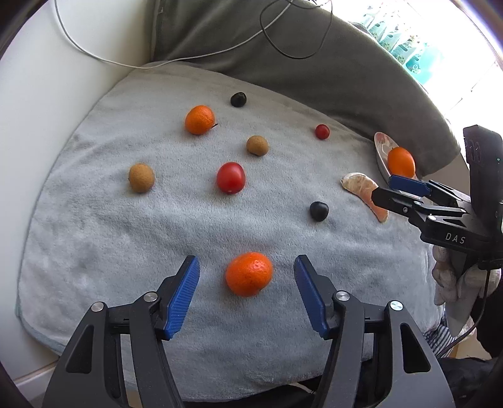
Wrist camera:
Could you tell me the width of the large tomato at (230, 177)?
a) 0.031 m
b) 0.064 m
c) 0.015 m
a
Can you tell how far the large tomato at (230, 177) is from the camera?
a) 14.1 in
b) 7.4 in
b
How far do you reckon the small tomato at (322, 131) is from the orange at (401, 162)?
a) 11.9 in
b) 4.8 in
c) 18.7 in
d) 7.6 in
d
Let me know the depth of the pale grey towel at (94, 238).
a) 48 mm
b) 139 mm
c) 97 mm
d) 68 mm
b
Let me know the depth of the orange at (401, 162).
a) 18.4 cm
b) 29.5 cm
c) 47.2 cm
b
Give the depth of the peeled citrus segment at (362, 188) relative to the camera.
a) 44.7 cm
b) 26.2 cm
b
